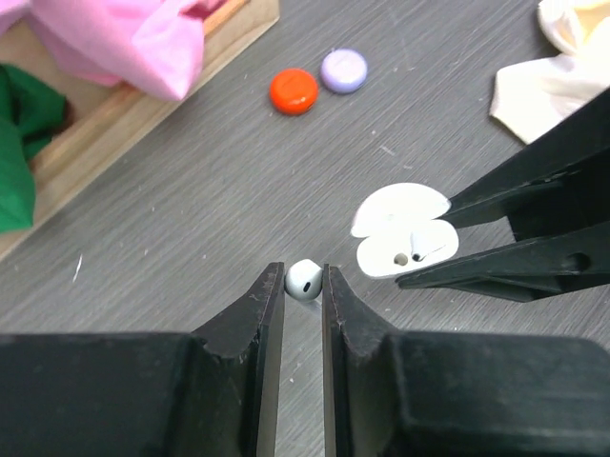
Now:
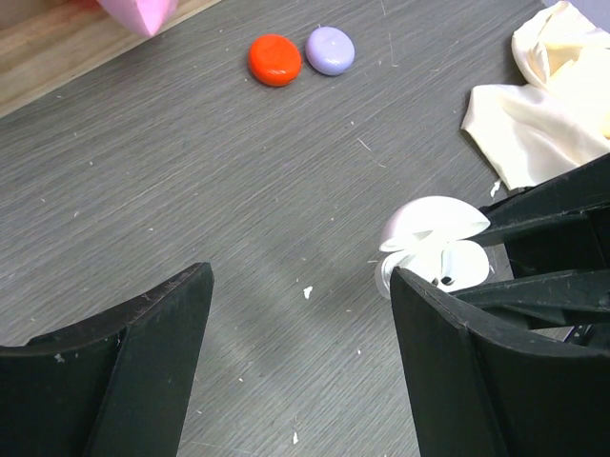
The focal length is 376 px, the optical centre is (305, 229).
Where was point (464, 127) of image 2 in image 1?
[492, 113]
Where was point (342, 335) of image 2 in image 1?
hidden
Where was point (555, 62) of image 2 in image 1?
[592, 22]
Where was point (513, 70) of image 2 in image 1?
[544, 43]
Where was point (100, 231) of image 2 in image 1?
[165, 264]
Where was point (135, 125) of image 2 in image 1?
[184, 171]
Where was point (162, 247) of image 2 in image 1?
[214, 270]
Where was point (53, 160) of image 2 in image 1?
[126, 211]
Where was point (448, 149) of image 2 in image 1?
[477, 139]
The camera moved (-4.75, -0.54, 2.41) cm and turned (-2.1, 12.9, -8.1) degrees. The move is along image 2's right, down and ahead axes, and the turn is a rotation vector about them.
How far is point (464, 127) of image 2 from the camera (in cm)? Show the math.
Match in image 1: (492, 113)
Lens distortion: small
Corrected for the turn = (492, 113) rotated by (2.1, -12.9, 8.1) degrees = (411, 128)
Shift in x = 411 - 464 = -53 px
Pixels from centre = 411 - 305 = 106 px
Depth = (focal length * move right - pixels from centre * move ahead) / shift = (376 * (-4.75) - 106 * 2.41) / (-53) = (-1786 - 255.46) / (-53) = -2041.46 / (-53) = 38.5 cm
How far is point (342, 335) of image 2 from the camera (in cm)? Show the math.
Match in image 1: hidden, so can't triangulate
Depth by eye ~ 29.9 cm
